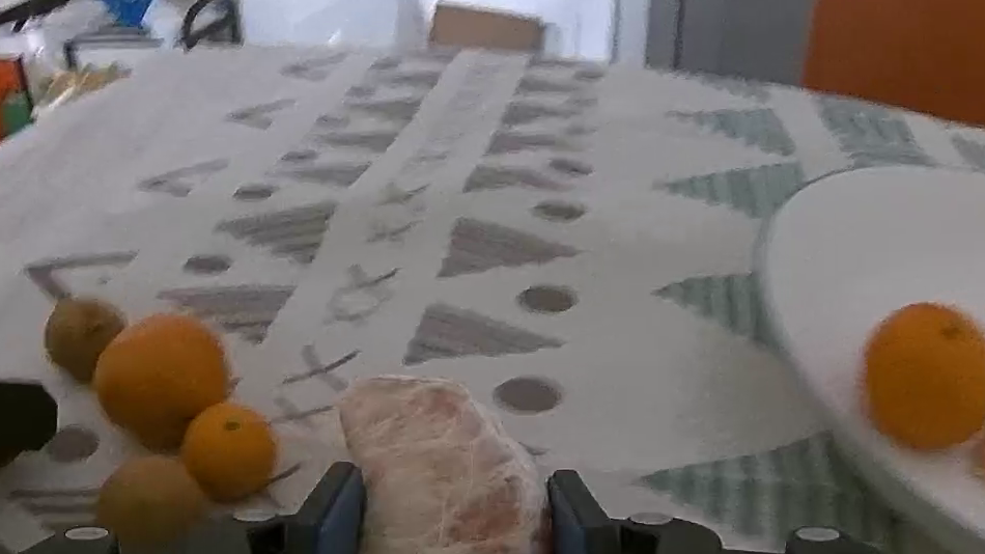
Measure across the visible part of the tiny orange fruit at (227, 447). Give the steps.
Physical span: about 2.4 cm
Edges: (201, 412), (260, 489)
Apparent span = sqrt((260 - 201)^2 + (489 - 412)^2) = 97 px
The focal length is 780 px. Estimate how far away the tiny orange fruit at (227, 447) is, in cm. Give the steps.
Depth = focal length * physical span / apparent span = 780 * 2.4 / 97 = 19.3 cm
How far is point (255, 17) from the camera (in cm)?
181.0
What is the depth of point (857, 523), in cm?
17.5
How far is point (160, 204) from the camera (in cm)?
32.1
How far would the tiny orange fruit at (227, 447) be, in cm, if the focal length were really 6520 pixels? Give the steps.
Depth = focal length * physical span / apparent span = 6520 * 2.4 / 97 = 161.3 cm
